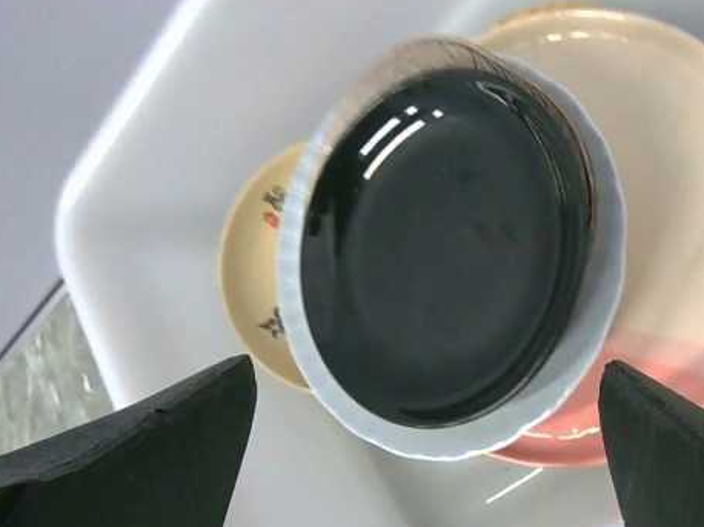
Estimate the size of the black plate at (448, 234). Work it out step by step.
True span ≈ 14.9 cm
Opposite edges: (402, 423), (485, 72)
Span in the image = √((485 - 402)² + (423 - 72)²) = 361 px
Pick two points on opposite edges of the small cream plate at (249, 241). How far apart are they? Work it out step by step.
True span ≈ 11.7 cm
Opposite edges: (261, 168), (264, 366)
Span in the image = √((264 - 261)² + (366 - 168)²) = 198 px
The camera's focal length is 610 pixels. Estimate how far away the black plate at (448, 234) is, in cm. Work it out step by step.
Depth = focal length × true span / span in the image = 610 × 14.9 / 361 = 25.2 cm
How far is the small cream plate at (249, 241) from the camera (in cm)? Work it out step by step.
Depth = focal length × true span / span in the image = 610 × 11.7 / 198 = 36.0 cm
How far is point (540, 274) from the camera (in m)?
0.225
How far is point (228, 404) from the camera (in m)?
0.133
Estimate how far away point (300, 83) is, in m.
0.340
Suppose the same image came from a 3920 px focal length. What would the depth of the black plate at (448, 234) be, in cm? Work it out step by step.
Depth = focal length × true span / span in the image = 3920 × 14.9 / 361 = 161.8 cm
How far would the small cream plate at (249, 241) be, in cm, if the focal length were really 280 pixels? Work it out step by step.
Depth = focal length × true span / span in the image = 280 × 11.7 / 198 = 16.5 cm
